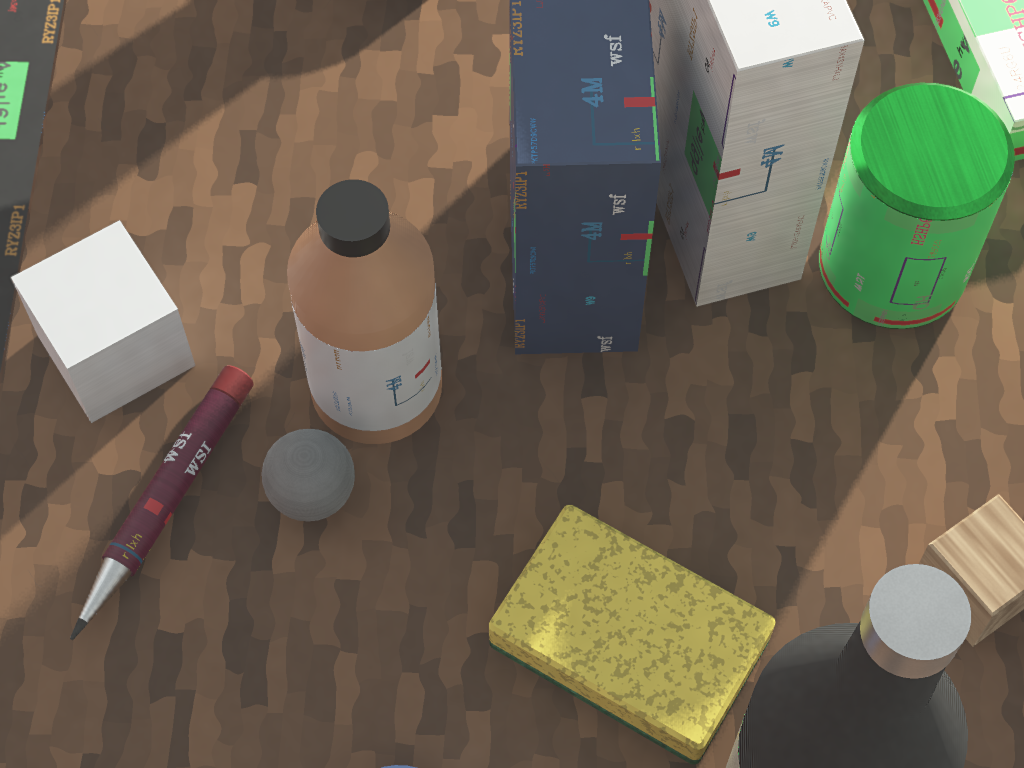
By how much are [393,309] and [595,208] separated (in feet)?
0.317

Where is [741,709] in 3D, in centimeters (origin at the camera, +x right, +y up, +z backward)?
(10.3, -14.6, -87.2)

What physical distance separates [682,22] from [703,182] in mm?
76

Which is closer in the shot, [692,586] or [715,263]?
[692,586]

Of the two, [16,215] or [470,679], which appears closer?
[470,679]

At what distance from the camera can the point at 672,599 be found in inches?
34.16

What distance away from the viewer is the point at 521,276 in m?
0.885

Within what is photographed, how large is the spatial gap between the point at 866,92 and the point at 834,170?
2.08 inches

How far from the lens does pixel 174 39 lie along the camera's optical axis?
40.90 inches

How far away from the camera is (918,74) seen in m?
1.029

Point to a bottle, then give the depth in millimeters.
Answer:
[366, 316], 828 millimeters

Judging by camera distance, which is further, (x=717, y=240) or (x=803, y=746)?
(x=717, y=240)

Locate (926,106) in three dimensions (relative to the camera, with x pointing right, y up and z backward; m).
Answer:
(0.189, 0.126, -0.886)

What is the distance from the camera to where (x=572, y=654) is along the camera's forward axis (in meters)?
0.856

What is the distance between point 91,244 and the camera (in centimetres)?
91.5

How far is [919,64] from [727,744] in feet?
1.273

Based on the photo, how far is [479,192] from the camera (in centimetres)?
99.5

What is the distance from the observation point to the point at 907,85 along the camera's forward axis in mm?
894
